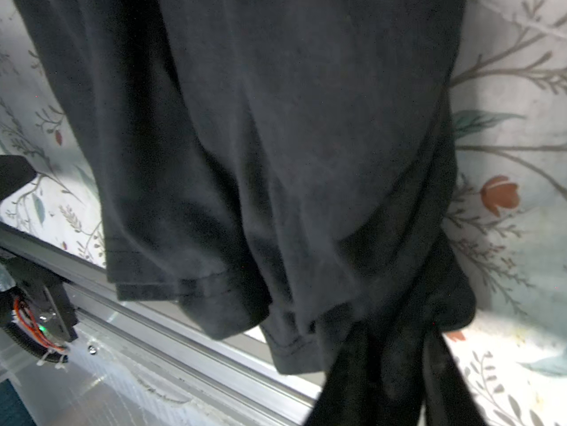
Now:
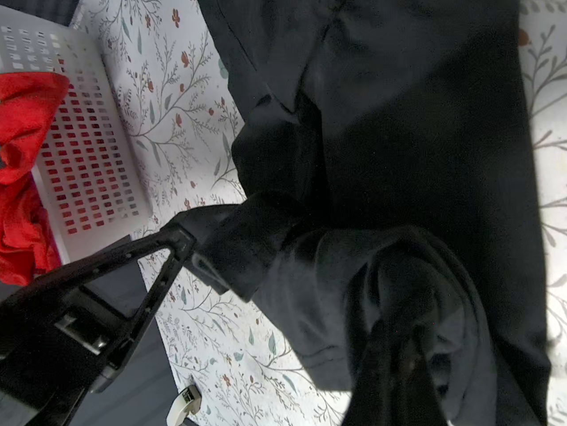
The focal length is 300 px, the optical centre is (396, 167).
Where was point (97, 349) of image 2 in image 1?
moved
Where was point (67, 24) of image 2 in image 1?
out of view
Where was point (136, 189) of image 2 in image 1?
out of view
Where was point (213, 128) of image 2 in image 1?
out of view
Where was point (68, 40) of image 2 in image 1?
out of view
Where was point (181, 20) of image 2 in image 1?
out of view
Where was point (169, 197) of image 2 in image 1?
out of view
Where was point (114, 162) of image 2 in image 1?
out of view
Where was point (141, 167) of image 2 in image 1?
out of view
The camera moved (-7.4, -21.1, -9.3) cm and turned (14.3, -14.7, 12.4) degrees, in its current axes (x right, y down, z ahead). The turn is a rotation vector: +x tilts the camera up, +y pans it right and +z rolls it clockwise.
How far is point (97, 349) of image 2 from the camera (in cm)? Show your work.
Same point in image 1: it moved, so can't triangulate
Depth ≈ 16.8 cm
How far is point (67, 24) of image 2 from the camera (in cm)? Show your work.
Same point in image 1: out of view, so can't triangulate
Depth ≈ 51.7 cm
